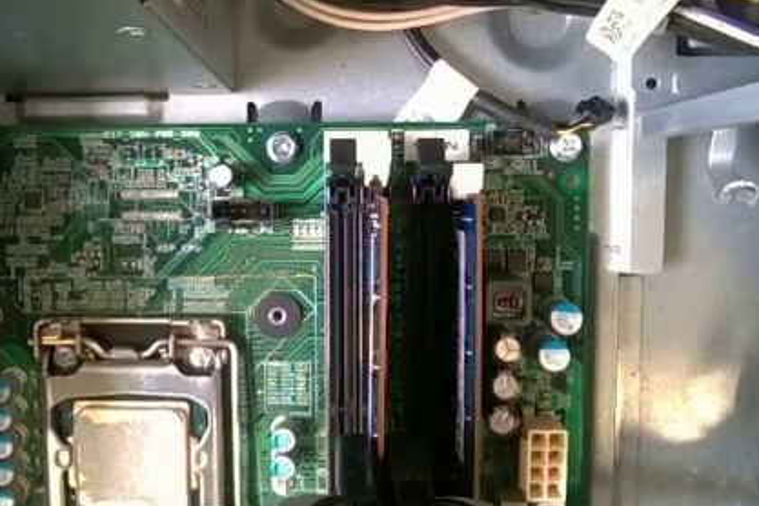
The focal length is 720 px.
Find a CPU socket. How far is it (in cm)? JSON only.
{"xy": [139, 388], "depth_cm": 18.5}
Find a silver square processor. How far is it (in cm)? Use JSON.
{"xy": [130, 477], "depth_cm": 18.7}
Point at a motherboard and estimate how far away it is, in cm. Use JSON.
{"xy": [30, 343], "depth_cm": 18.8}
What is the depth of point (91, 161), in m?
0.186
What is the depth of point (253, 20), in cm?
19.1
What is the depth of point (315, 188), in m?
0.184
